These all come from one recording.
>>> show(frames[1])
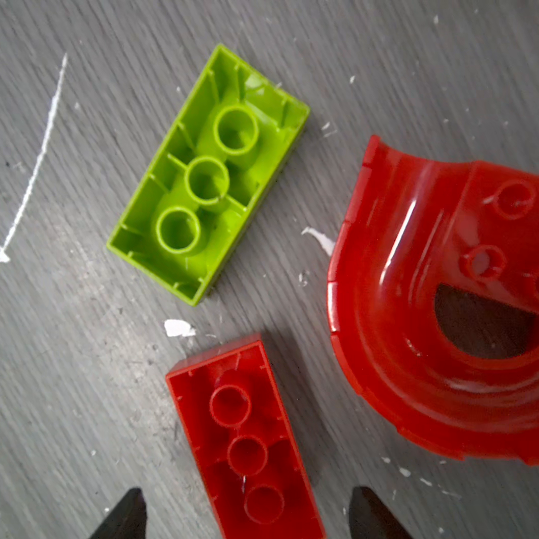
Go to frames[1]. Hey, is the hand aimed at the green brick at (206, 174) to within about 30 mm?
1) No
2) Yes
1) No
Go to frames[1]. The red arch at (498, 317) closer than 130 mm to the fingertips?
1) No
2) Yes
2) Yes
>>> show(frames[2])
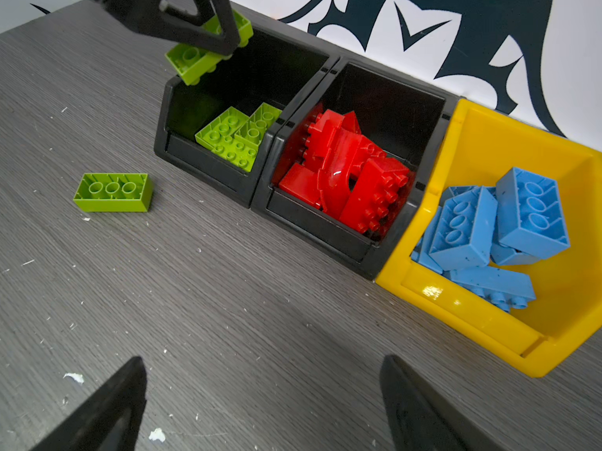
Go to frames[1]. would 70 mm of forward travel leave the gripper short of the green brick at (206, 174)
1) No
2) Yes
1) No
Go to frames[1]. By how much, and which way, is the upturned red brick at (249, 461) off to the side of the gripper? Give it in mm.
left 3 mm
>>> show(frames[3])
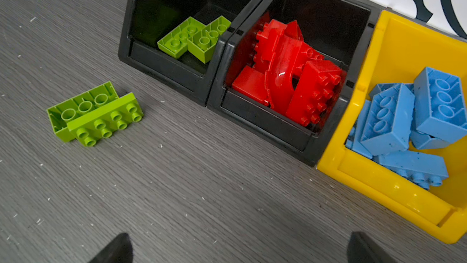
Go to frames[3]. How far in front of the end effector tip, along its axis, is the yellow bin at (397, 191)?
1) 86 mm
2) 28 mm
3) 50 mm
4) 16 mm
1) 86 mm
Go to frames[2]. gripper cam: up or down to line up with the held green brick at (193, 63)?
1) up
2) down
1) up
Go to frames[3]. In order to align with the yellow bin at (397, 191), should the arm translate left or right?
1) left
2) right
2) right
